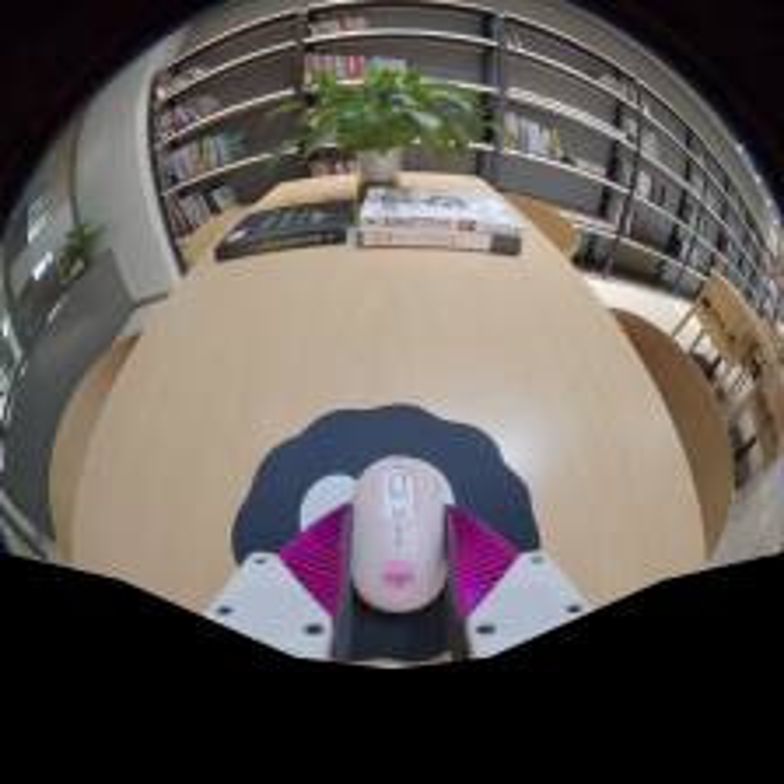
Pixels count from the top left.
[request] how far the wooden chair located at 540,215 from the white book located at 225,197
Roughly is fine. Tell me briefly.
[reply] I'd say 1.96 metres.
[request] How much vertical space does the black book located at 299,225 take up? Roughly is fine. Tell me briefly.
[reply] It stands 0.03 metres high.
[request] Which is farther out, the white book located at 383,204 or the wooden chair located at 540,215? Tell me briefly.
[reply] I think the wooden chair.
